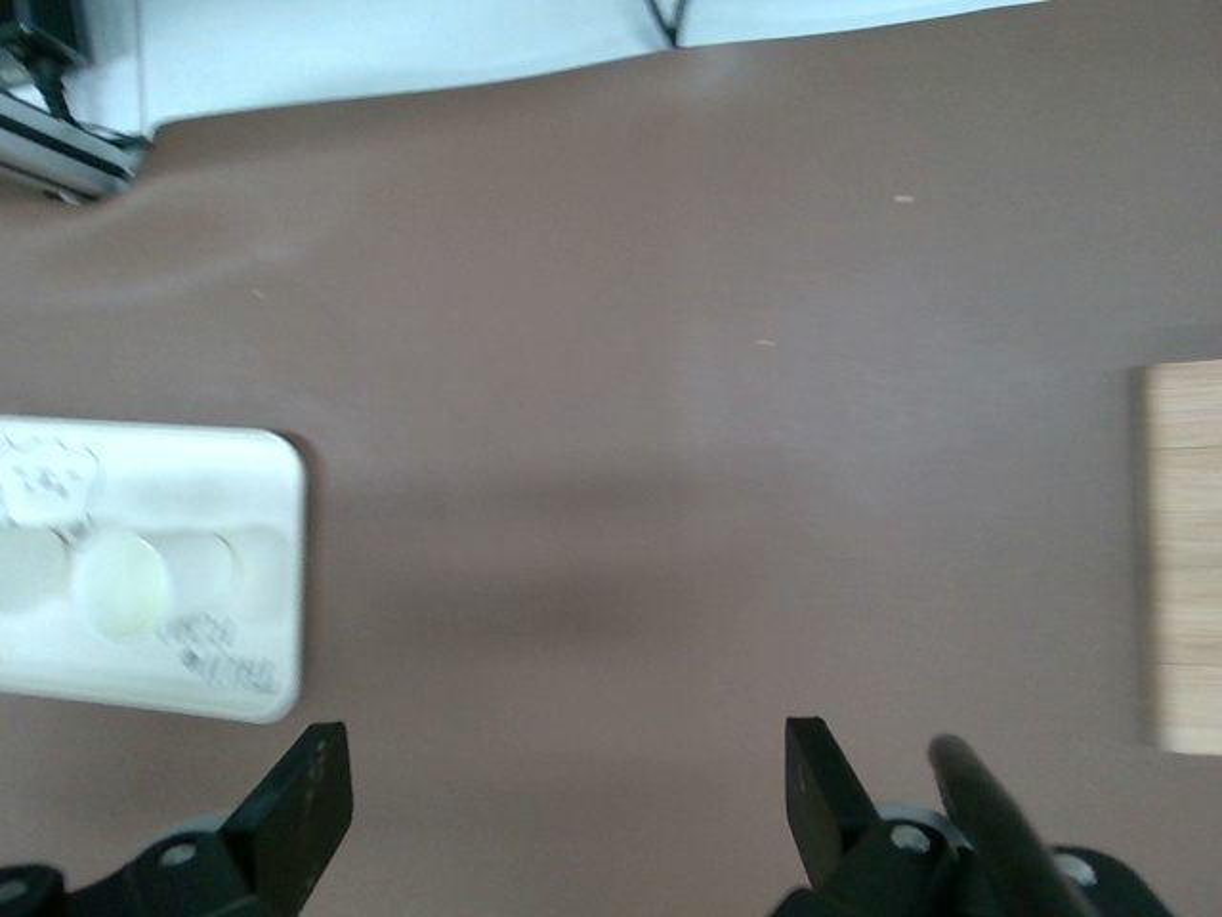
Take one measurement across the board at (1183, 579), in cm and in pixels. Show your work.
Actual span: about 23.6 cm
Edge pixels: (1183, 363), (1183, 751)
Span in pixels = 751 - 363 = 388 px
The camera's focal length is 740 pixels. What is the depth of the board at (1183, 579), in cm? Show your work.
Depth = focal length * actual span / span in pixels = 740 * 23.6 / 388 = 45.0 cm
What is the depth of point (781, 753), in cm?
49.9
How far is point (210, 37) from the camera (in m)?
0.567
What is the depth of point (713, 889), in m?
0.507
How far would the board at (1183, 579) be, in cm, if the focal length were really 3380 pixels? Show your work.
Depth = focal length * actual span / span in pixels = 3380 * 23.6 / 388 = 205.6 cm
